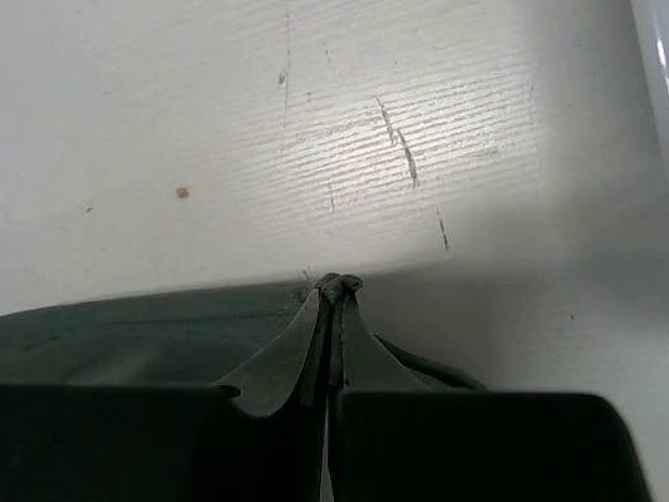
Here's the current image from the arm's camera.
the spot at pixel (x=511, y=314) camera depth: 0.21 metres
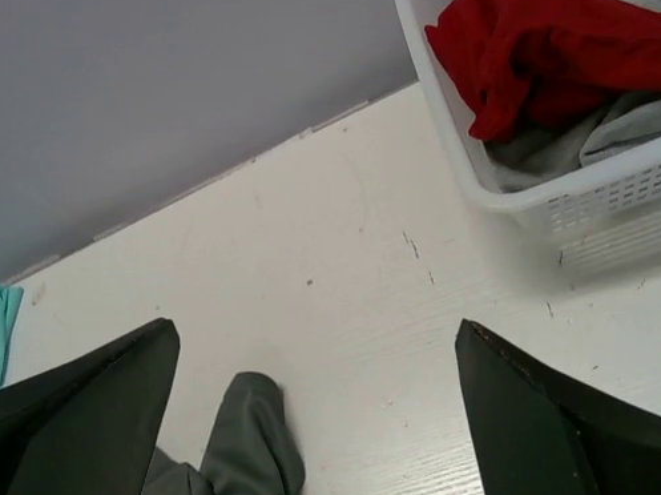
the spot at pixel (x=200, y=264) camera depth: 0.62 metres
